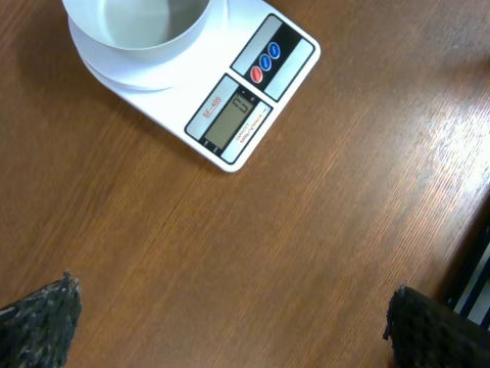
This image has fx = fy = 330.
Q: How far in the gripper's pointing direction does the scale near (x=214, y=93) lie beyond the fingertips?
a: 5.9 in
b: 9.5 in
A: b
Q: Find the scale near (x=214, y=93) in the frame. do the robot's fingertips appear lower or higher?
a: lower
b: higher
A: a
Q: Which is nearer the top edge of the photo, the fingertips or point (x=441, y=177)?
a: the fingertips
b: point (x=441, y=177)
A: b
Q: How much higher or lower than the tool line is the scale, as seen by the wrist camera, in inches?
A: 0.5 in up
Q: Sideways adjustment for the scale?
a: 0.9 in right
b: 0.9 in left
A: b
